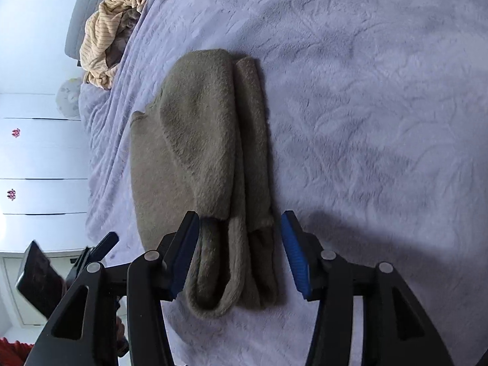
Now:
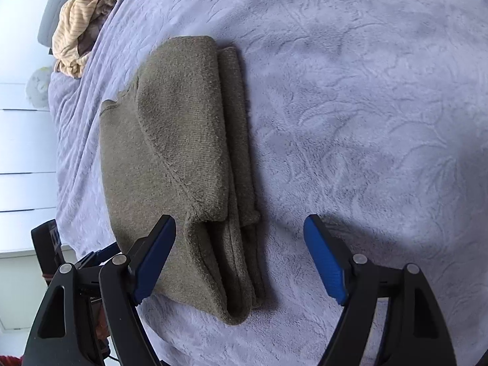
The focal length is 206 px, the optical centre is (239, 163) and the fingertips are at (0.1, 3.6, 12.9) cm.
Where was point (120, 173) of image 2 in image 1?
[146, 177]
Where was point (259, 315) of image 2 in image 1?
[274, 319]
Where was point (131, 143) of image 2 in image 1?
[157, 150]
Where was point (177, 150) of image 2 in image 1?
[194, 154]
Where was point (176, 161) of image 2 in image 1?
[194, 164]
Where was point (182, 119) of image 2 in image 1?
[201, 126]
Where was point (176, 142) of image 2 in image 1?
[194, 147]
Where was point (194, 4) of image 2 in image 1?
[213, 16]
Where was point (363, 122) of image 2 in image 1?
[376, 124]
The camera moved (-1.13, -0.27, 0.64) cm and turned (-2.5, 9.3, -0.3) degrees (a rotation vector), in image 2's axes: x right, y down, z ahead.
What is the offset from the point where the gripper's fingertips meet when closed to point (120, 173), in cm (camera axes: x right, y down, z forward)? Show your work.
In image 1: (146, 177)
Lens distortion: too large to triangulate
Estimated depth: about 23.1 cm
Right of the camera: about -15.2 cm
Down from the camera: about 1.2 cm
Offset = (right, down, depth) - fingertips = (-15.2, 1.2, 23.1) - (0.1, 3.6, 12.9) = (-15.3, -2.4, 10.2) cm
Between the fingers? no
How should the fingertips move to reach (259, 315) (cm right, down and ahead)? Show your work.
In image 1: (274, 319)
Lens distortion: too large to triangulate
Estimated depth: about 15.9 cm
Right of the camera: about 2.0 cm
Down from the camera: about 14.8 cm
Offset = (right, down, depth) - fingertips = (2.0, 14.8, 15.9) - (0.1, 3.6, 12.9) = (1.9, 11.2, 3.0) cm
Between the fingers? no
